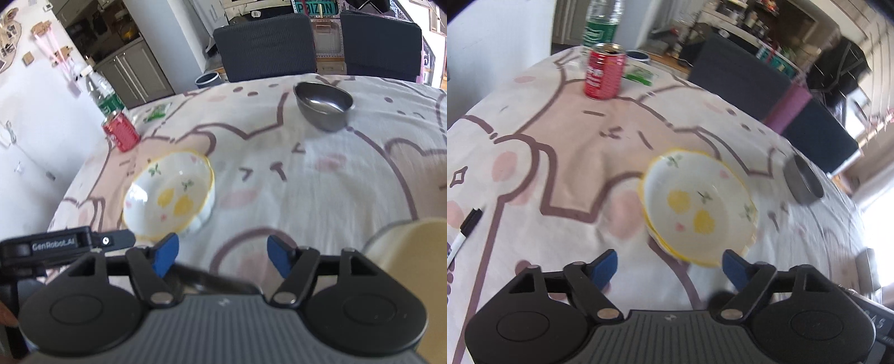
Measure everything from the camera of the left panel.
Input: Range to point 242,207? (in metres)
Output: That's 0.271 metres.
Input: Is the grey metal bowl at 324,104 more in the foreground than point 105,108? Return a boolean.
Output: true
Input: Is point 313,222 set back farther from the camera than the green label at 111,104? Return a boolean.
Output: false
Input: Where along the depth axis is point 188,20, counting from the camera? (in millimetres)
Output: Around 1540 millimetres.
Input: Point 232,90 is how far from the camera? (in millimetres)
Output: Somewhere near 466 millimetres.
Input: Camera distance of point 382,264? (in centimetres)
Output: Close to 16.6 centimetres.
